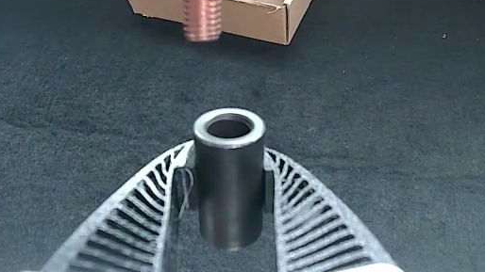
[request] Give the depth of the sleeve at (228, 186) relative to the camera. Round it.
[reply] Somewhere near 12 cm.
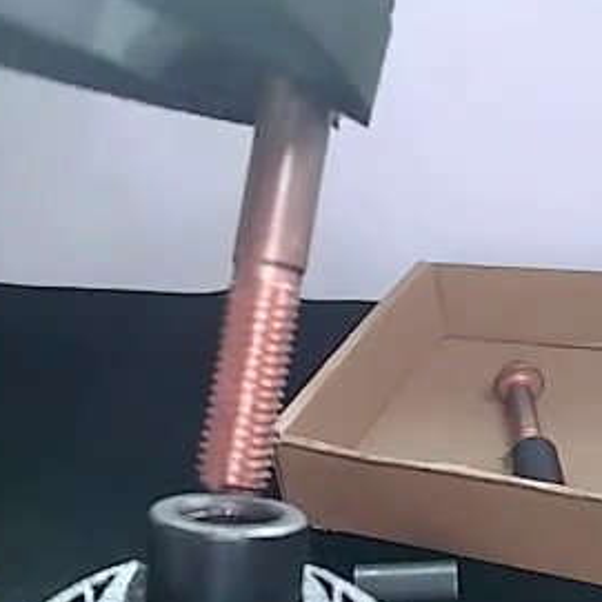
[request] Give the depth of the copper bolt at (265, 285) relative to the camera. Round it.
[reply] Somewhere near 12 cm.
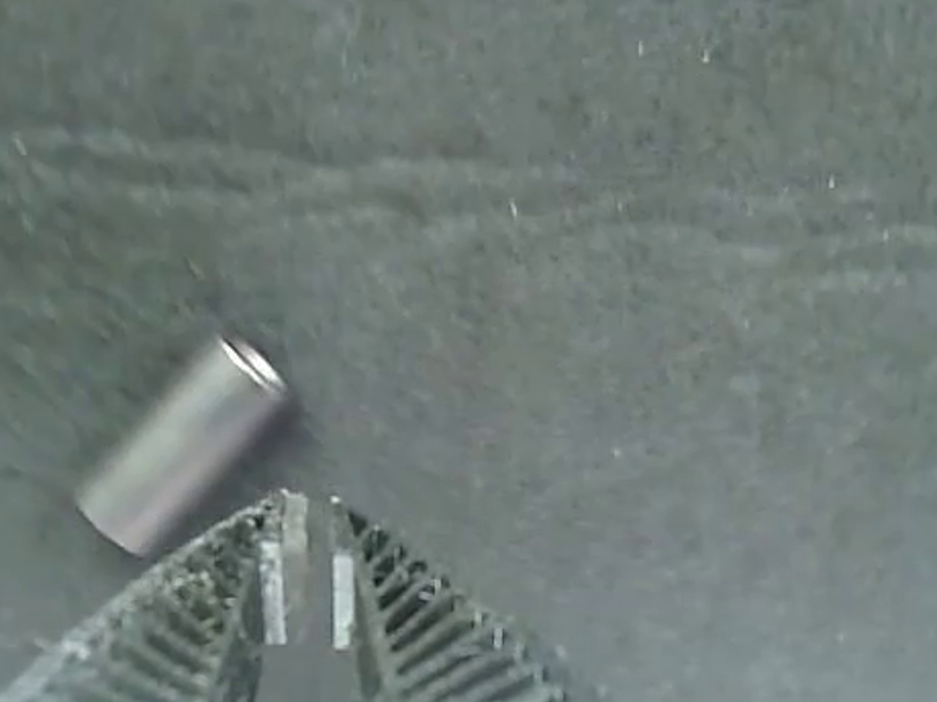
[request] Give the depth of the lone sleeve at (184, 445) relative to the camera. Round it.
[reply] Somewhere near 15 cm.
